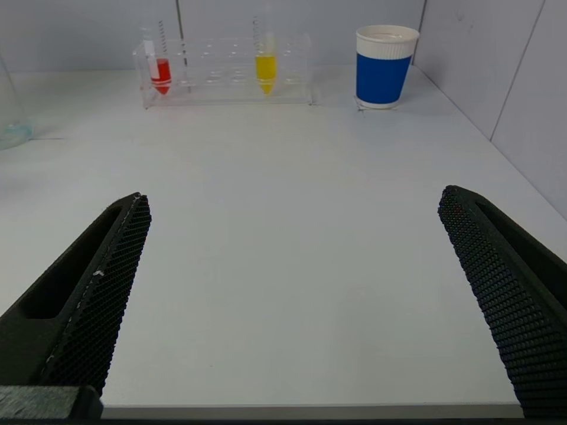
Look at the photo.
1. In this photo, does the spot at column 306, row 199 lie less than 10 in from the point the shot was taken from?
no
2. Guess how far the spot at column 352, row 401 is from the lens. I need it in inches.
approx. 8.4 in
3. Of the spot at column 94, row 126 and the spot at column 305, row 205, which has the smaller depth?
the spot at column 305, row 205
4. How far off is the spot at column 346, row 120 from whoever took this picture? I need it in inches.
approx. 19.7 in
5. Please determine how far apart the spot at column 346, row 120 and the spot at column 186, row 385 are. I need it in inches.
approx. 15.1 in
